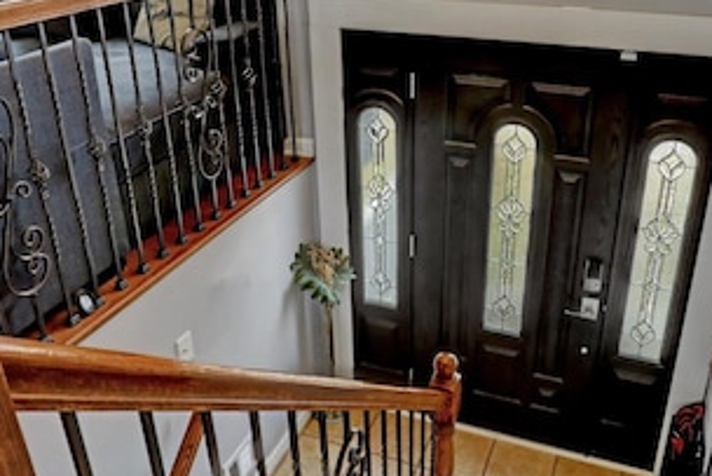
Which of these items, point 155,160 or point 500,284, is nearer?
point 155,160

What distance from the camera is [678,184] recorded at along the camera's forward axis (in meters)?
2.78

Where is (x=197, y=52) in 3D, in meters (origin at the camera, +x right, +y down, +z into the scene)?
(-0.67, -0.81, 2.91)

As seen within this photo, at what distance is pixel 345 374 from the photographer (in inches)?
155

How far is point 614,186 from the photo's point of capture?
2873 millimetres

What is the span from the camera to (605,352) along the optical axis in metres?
3.24

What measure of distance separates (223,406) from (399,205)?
8.15 feet

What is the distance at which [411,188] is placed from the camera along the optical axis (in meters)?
3.27

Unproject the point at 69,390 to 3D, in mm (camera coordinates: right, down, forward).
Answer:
(-265, 138, 671)

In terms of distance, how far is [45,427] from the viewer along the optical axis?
2.12 m

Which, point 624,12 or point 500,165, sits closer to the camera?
point 624,12

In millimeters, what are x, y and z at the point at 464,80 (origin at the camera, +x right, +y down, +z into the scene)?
(491, -704, 2922)

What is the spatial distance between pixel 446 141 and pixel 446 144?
0.01m

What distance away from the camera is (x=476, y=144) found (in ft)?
9.95

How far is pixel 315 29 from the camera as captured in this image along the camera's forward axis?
3037mm

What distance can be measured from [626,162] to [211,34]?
5.91ft

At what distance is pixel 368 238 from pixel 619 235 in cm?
126

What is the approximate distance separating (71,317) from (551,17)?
6.73 ft

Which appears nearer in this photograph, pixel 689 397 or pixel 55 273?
pixel 55 273

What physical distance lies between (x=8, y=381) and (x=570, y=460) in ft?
11.2

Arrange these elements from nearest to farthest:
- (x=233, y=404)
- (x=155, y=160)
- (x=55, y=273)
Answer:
(x=233, y=404) < (x=55, y=273) < (x=155, y=160)

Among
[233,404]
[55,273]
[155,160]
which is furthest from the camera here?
[155,160]

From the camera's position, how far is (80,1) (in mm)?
2005
